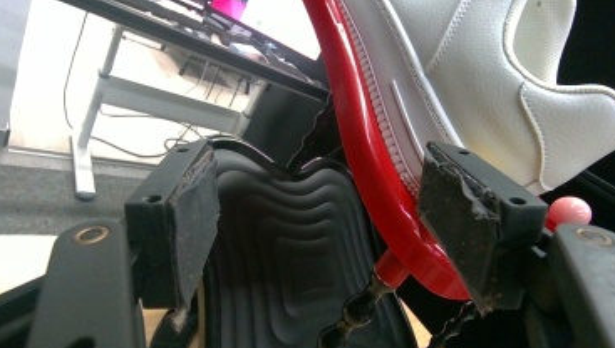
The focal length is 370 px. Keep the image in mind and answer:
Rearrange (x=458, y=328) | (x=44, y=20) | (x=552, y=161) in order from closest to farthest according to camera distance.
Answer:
(x=552, y=161) < (x=458, y=328) < (x=44, y=20)

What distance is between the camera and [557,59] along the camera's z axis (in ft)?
0.676

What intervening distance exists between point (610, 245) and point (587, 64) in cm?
151.5

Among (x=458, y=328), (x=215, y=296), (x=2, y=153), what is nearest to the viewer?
(x=215, y=296)

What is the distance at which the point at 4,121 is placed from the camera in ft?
4.551

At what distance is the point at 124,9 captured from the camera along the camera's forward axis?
89.6cm

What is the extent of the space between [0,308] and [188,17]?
67.66 inches

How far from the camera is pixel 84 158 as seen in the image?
1.575 metres

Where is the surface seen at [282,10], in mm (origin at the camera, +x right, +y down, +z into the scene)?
(-127, -818, 1809)

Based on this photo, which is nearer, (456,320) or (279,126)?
(456,320)

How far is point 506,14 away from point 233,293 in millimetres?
283

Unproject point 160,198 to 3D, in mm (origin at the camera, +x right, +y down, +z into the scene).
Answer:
(-31, 5, 76)

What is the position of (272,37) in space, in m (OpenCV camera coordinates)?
(-0.182, -0.702, 1.858)

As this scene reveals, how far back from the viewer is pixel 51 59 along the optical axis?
1.668 meters

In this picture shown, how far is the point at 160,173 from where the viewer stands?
8.6 cm

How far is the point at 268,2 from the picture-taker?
69.07 inches

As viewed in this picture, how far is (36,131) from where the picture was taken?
1599 mm

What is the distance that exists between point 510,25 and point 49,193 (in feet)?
5.252

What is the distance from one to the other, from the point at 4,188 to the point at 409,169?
1.565m

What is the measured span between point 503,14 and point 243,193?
27.3 centimetres

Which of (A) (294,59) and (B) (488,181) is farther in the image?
(A) (294,59)

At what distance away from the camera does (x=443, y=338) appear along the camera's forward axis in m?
0.405

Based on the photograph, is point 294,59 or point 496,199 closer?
point 496,199
